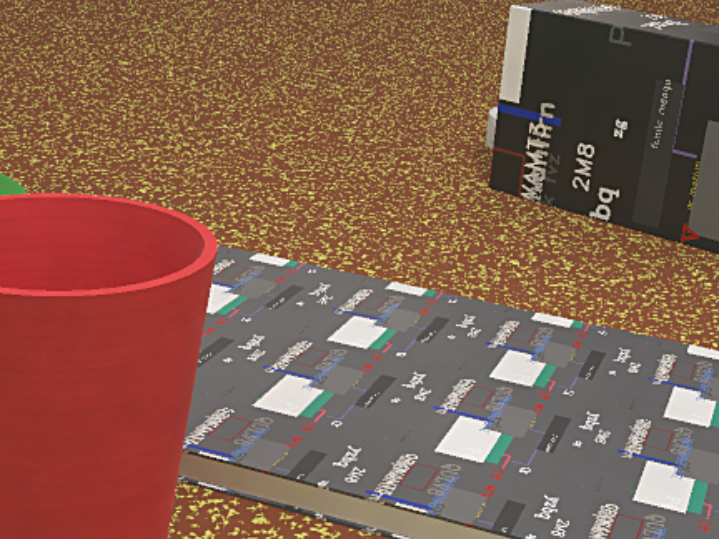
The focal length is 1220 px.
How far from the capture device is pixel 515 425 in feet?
1.221

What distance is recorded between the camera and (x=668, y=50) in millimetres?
578

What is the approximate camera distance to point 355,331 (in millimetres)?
431

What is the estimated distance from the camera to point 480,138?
764 millimetres

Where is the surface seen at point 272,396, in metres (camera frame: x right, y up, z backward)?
(-0.027, -0.039, -0.378)

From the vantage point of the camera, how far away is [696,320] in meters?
0.499

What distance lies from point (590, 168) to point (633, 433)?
0.267 meters

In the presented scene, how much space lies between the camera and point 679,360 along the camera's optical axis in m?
0.430

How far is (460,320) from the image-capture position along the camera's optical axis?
1.475 ft

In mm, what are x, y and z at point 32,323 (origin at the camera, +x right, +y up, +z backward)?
(-67, -11, -255)

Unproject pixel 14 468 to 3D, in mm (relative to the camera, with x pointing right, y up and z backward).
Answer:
(-76, -44, -272)

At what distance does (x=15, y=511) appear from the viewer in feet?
0.911

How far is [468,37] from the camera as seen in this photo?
3.702 ft
